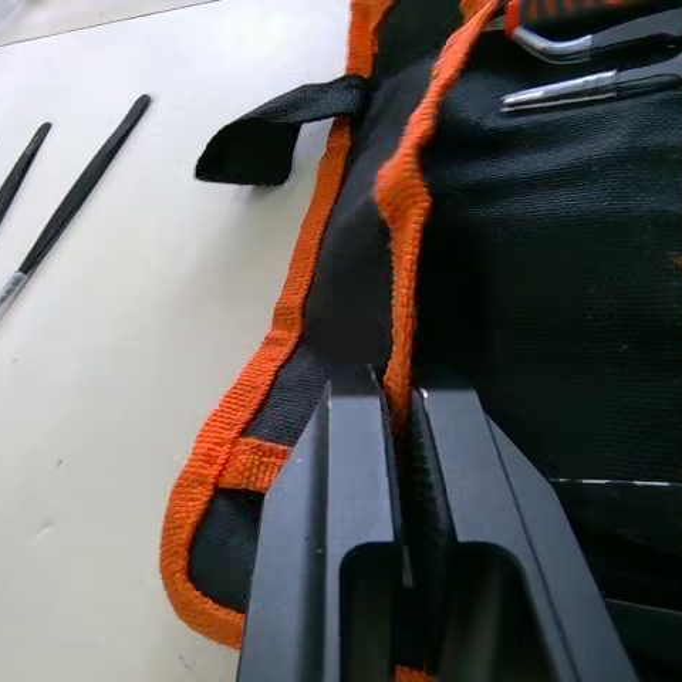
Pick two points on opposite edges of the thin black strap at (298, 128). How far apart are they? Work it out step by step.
Real size ≈ 5.6 cm
Edge pixels: (207, 181), (369, 88)
Apparent size = √((369 - 207)² + (181 - 88)²) = 187 px
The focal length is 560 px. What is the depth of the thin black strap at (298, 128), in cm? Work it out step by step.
Depth = focal length · real size / apparent size = 560 · 5.6 / 187 = 16.8 cm
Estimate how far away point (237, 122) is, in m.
0.159
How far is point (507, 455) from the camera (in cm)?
7.1
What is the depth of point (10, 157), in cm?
29.8
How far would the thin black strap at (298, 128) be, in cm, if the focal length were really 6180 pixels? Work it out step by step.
Depth = focal length · real size / apparent size = 6180 · 5.6 / 187 = 185.1 cm
